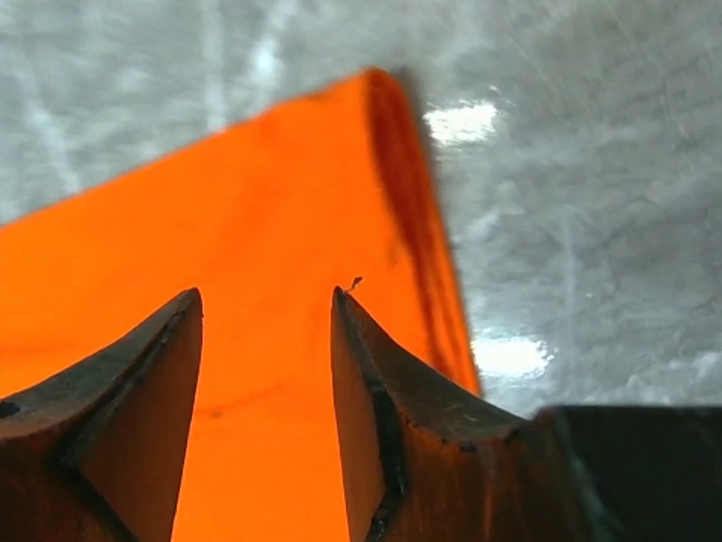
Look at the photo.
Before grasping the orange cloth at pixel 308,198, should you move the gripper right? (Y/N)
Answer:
Y
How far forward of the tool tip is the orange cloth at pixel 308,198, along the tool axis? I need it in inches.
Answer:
2.9
